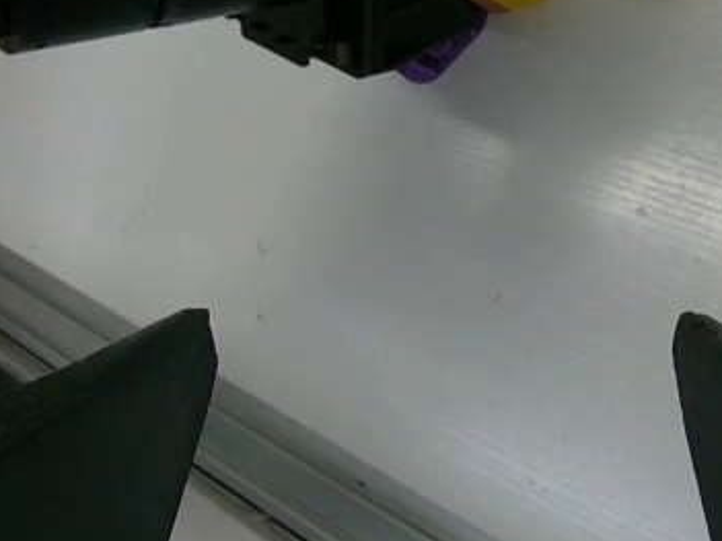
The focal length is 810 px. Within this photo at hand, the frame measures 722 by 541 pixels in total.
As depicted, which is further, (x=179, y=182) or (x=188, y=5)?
(x=179, y=182)

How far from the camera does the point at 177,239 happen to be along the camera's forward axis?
54.5cm

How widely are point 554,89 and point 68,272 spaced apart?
39.9 cm

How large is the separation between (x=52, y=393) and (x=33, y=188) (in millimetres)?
593

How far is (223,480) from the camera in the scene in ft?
1.701

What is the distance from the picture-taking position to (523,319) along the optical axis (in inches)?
15.07

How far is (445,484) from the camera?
0.407 m

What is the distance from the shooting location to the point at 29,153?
66.3 centimetres

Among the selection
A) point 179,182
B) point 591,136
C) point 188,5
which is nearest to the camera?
point 188,5

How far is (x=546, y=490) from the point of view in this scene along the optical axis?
0.371m

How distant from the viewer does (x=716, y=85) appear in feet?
1.075

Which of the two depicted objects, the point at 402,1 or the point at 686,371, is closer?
the point at 686,371

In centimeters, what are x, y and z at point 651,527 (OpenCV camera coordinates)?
(12.5, 11.1, 33.9)

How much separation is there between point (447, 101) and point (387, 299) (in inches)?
4.29

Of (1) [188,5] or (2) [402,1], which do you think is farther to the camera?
(2) [402,1]

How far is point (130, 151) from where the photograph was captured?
582 mm

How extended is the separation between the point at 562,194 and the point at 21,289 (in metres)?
0.468

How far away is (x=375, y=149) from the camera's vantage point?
0.445m

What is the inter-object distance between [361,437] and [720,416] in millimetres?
336

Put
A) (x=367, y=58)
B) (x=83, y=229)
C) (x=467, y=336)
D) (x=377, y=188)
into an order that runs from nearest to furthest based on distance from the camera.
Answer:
(x=367, y=58), (x=467, y=336), (x=377, y=188), (x=83, y=229)

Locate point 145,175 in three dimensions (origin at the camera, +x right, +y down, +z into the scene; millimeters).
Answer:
(-145, -65, 570)

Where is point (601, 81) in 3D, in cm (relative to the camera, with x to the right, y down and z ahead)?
(11.2, -8.8, 36.2)

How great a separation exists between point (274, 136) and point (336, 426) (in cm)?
17.5
